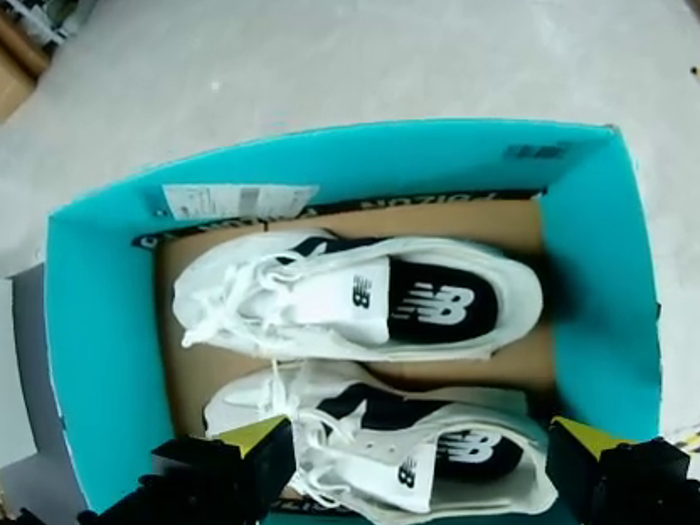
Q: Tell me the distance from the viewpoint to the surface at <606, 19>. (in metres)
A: 1.07 m
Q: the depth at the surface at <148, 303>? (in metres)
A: 0.33 m
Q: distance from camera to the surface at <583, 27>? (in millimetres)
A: 1083 mm
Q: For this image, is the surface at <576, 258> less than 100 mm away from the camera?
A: no
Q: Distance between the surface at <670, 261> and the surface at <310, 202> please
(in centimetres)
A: 134 cm
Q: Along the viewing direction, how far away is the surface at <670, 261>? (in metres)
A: 0.91 m
